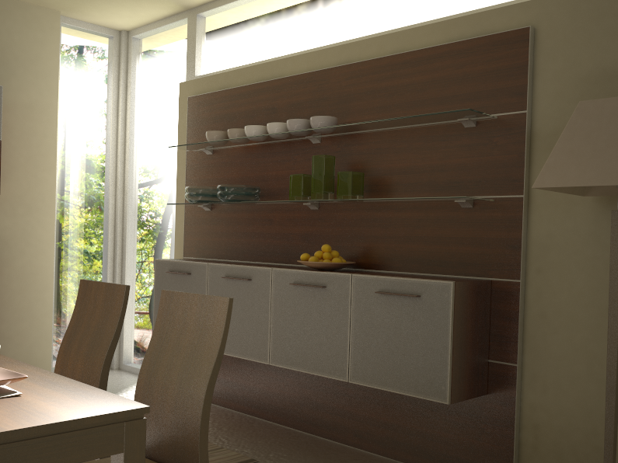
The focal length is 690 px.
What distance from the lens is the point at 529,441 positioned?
3.27m

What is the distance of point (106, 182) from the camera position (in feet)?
20.0

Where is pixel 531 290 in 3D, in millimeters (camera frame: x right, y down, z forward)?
(1065, 282, 3294)

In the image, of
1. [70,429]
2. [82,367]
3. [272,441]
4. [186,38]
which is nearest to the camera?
[70,429]

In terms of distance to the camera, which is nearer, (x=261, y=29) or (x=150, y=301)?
(x=261, y=29)

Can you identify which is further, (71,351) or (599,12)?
(599,12)

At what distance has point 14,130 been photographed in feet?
17.7

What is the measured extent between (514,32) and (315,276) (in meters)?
1.60

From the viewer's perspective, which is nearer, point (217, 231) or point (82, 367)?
point (82, 367)

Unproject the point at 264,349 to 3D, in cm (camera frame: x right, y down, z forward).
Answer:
(-26, 69, 404)

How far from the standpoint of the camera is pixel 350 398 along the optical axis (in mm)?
4016

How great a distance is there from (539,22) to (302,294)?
184 cm

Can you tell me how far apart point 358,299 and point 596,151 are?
142cm

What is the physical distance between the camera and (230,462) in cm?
365

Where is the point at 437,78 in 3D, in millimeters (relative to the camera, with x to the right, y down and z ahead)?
(678, -810, 3667)

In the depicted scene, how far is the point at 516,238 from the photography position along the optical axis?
3.31 metres

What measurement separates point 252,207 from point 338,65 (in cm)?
113

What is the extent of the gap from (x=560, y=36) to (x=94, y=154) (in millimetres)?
4101

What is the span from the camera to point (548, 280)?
3236mm

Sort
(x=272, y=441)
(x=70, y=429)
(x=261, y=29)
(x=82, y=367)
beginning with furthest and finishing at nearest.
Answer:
1. (x=261, y=29)
2. (x=272, y=441)
3. (x=82, y=367)
4. (x=70, y=429)

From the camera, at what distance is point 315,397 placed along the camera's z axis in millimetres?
4210

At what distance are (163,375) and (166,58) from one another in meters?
4.04

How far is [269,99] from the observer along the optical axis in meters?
4.59
